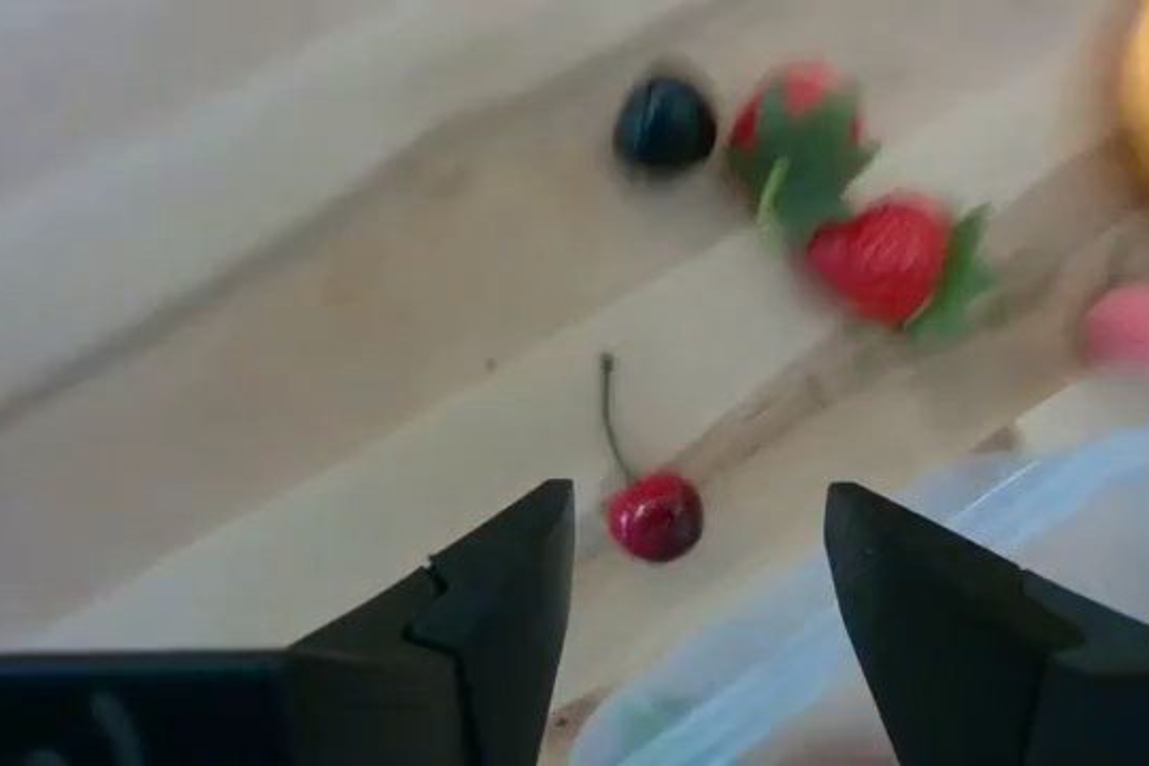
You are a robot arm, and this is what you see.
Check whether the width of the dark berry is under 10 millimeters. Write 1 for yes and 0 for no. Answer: 0
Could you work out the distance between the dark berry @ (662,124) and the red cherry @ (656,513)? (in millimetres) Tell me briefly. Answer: They're about 101 millimeters apart.
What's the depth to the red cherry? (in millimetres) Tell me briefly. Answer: 188 millimeters from the camera.
